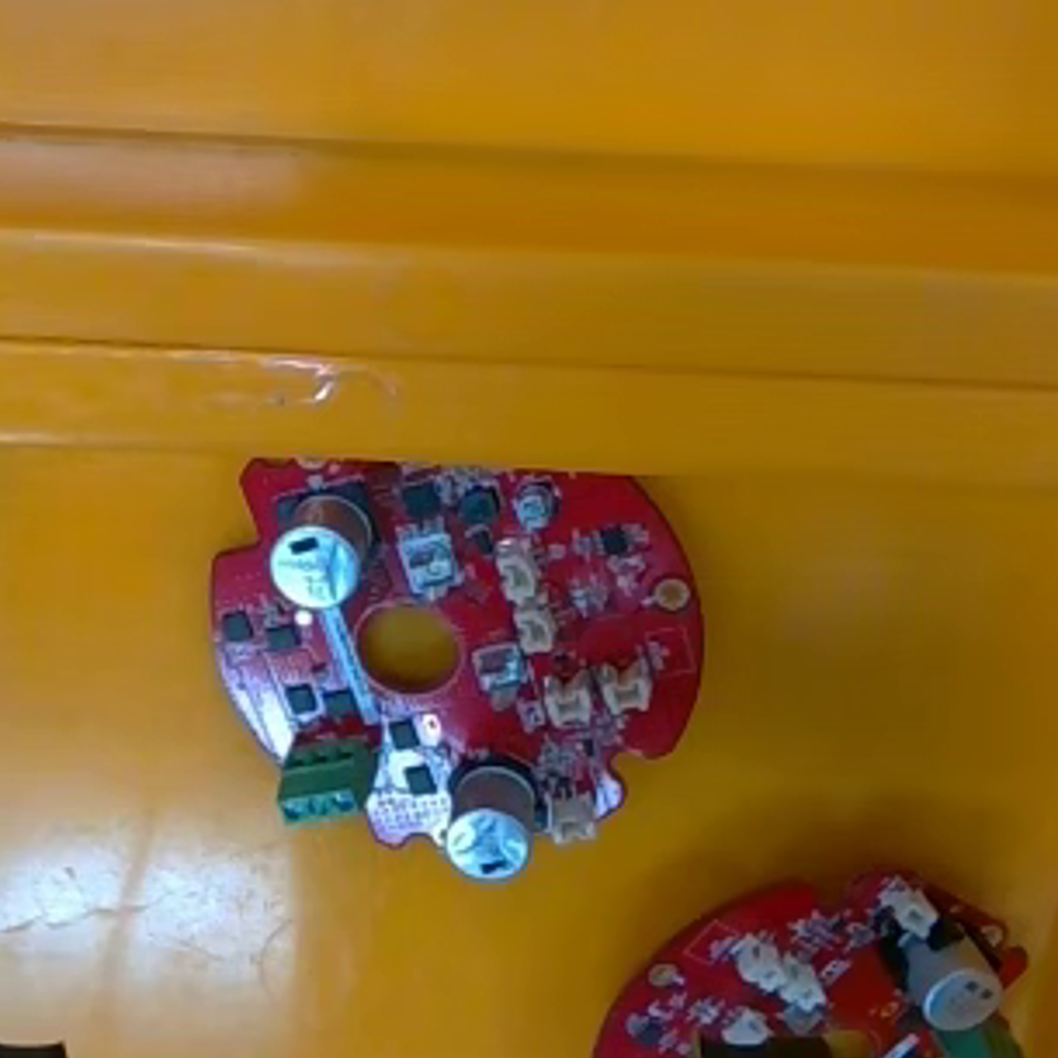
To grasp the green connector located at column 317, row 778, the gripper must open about 1.7 cm.
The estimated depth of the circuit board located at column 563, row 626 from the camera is 24.8 cm.
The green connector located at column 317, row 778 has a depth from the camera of 25.7 cm.
